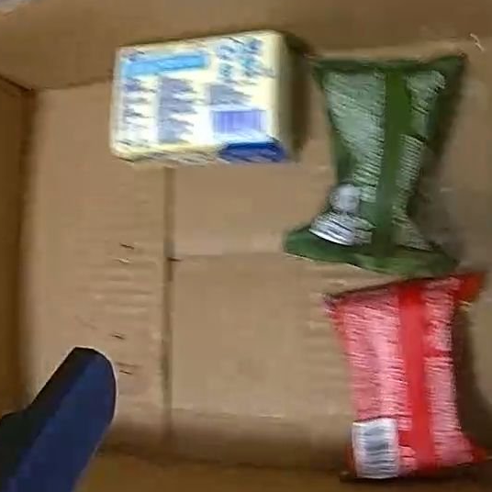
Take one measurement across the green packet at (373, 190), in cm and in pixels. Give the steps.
Real size ≈ 10.7 cm
Endpoints: (370, 270), (378, 59)
Apparent size = √((378 − 370)² + (270 − 59)²) = 211 px
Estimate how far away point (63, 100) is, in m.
0.353
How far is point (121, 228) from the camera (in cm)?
32.9
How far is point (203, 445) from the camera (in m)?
0.297
